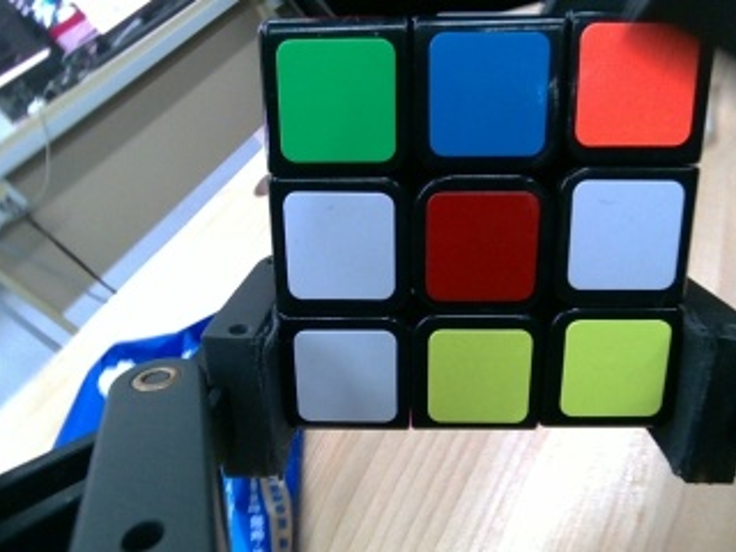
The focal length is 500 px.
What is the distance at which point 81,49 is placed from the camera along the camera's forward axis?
1709 mm

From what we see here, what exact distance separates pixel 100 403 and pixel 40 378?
19.8 cm

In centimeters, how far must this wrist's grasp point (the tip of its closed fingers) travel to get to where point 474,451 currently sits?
9.6

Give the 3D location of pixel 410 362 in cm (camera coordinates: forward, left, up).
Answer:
(8.1, -0.7, -1.4)

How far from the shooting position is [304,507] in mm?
207

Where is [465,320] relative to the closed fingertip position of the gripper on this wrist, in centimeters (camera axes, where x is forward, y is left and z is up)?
(-3.4, 0.3, 0.0)

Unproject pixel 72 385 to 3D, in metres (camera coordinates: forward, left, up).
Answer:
(0.385, 0.218, -0.081)

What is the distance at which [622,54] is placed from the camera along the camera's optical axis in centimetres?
6.5

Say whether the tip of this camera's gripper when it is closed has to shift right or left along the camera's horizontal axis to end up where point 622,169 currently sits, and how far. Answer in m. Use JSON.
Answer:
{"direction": "right", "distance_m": 0.018}

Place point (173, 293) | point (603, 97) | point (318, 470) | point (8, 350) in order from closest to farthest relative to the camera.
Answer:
point (603, 97) < point (318, 470) < point (173, 293) < point (8, 350)

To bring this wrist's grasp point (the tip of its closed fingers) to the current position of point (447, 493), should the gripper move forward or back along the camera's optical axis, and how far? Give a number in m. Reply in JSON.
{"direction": "forward", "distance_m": 0.067}

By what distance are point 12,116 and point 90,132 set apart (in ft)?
0.655

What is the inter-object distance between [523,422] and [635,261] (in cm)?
3.2

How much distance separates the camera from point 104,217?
1451 millimetres

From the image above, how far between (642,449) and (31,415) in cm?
40.8

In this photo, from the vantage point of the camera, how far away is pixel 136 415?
0.215 feet

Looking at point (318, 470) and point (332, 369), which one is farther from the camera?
point (318, 470)

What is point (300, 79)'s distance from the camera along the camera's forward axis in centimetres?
7.1

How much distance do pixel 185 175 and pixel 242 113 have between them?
305mm

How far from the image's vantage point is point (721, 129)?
9.16 inches

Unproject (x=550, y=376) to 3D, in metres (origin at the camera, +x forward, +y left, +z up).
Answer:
(0.079, -0.030, -0.016)

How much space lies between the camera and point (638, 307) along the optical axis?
7.5cm

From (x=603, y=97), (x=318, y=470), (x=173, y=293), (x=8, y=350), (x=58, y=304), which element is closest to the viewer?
(x=603, y=97)

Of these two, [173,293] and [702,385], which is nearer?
[702,385]

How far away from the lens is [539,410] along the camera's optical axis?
8.1cm

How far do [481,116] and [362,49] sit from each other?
1.9 cm
